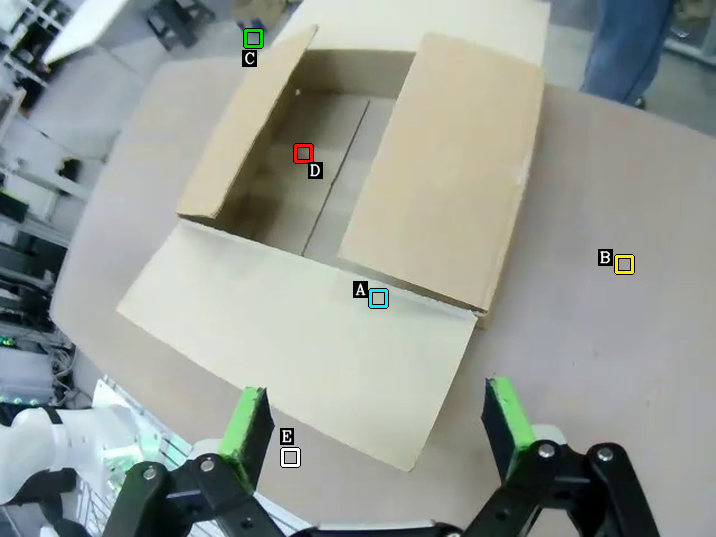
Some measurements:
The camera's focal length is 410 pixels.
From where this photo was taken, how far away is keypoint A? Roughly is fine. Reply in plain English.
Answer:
Relative to the camera, keypoint A sits at a depth of 0.33 m.
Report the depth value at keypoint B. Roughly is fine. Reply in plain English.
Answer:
The distance between the lens and keypoint B is 0.36 m.
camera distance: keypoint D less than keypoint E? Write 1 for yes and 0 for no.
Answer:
0
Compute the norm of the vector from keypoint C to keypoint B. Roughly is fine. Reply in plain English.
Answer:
Measured point to point, keypoint C and keypoint B are 2.14 m apart.
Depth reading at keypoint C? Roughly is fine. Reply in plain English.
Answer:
The camera's distance to keypoint C comes out to 1.87 m.
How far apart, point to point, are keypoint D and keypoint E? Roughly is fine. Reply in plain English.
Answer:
The straight-line distance between keypoint D and keypoint E is 0.38 m.
